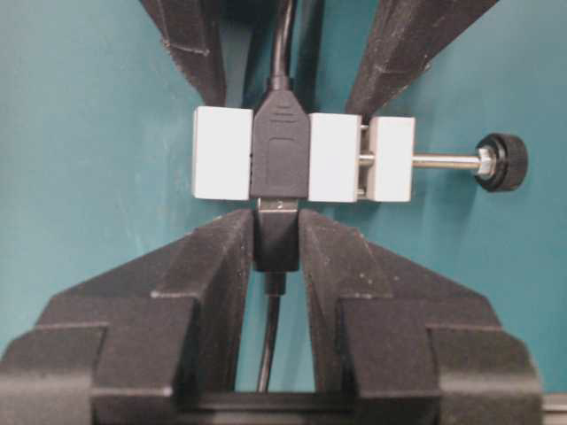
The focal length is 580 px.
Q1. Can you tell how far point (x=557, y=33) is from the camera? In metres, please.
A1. 0.191 metres

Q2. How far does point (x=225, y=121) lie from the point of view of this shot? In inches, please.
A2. 5.3 inches

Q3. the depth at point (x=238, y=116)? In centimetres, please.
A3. 13.9 centimetres

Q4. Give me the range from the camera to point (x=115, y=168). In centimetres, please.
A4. 15.6 centimetres

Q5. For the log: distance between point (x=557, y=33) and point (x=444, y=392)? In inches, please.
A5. 6.6 inches

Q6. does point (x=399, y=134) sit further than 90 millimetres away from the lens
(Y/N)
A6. Y

